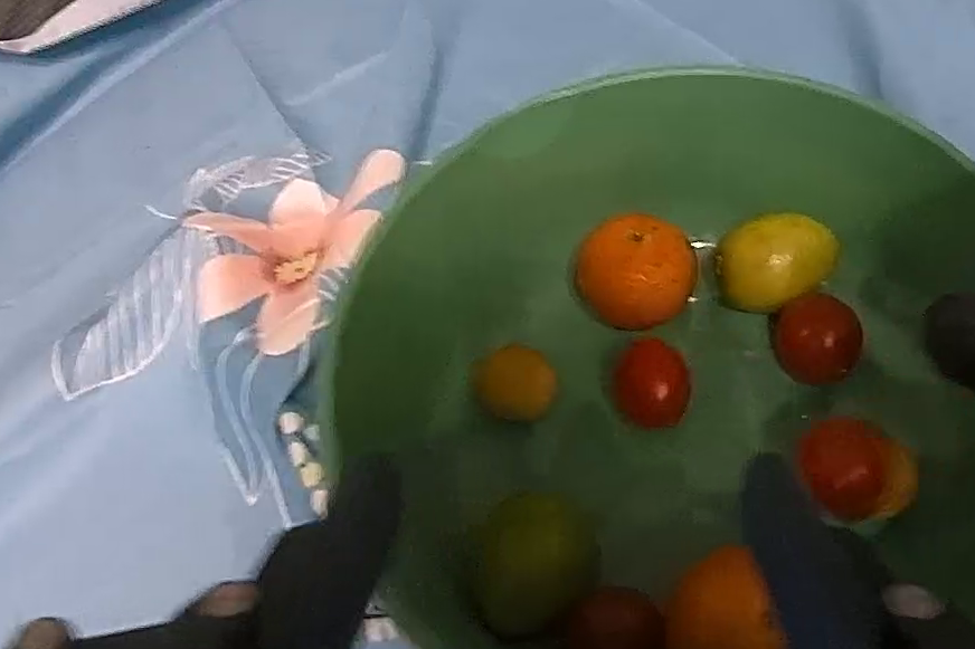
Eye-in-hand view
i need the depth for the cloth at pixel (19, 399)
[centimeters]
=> 21.9
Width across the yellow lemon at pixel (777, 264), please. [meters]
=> 0.032
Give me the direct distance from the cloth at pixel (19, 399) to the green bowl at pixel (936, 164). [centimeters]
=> 36.5
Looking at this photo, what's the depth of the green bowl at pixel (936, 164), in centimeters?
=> 19.4
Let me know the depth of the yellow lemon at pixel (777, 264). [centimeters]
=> 22.9
